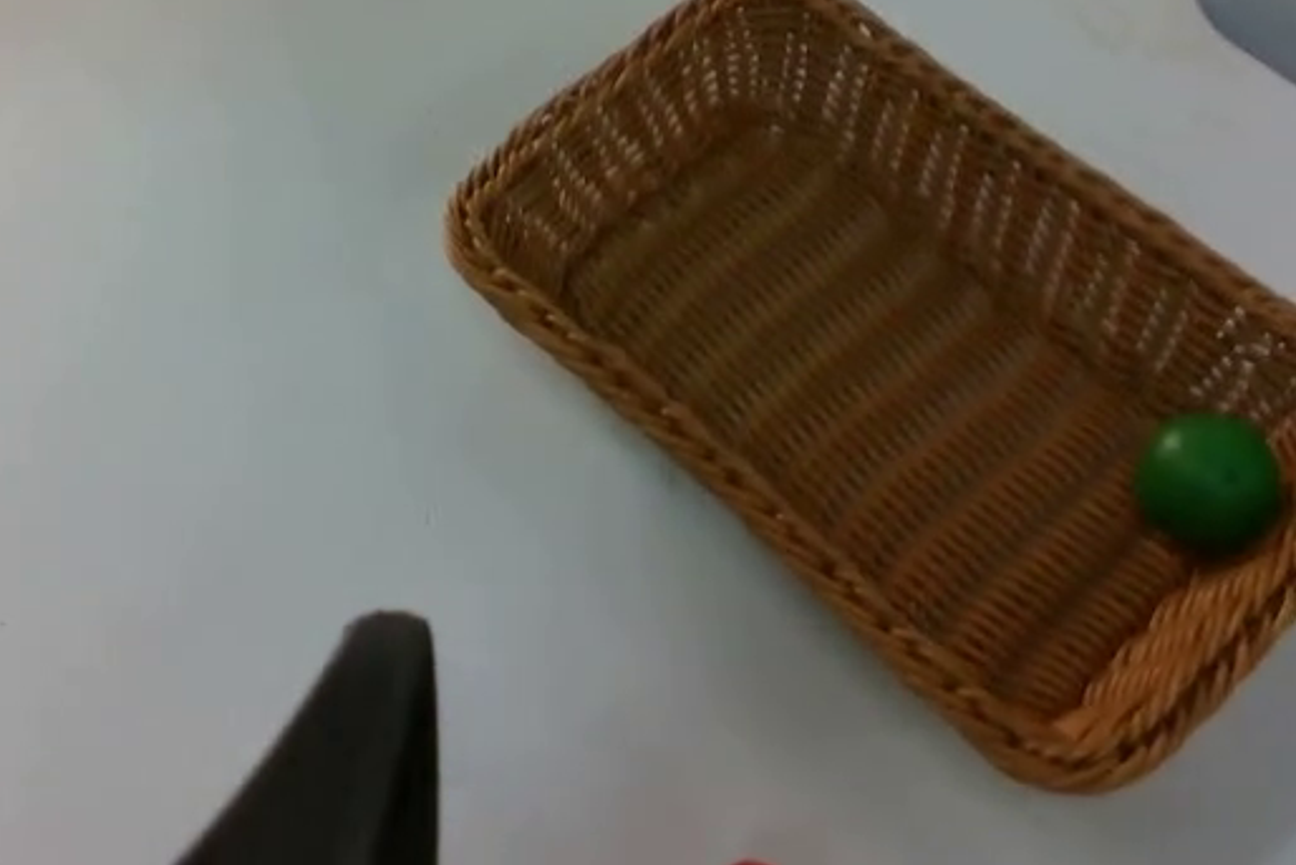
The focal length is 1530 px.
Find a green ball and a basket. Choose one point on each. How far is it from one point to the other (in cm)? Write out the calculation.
Green ball: pixel (1206, 482), depth ≈ 49.6 cm
Basket: pixel (911, 336), depth ≈ 57.4 cm
Gap in the image plane ≈ 8.5 cm
Depth gap = 57.4 - 49.6 = 7.8 cm
Straight-line distance = sqrt(gap in the image plane^2 + depth gap^2) = sqrt(8.5^2 + 7.8^2) = 11.5 cm
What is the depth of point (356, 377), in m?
0.58
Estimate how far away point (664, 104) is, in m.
0.60
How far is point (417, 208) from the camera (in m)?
0.63
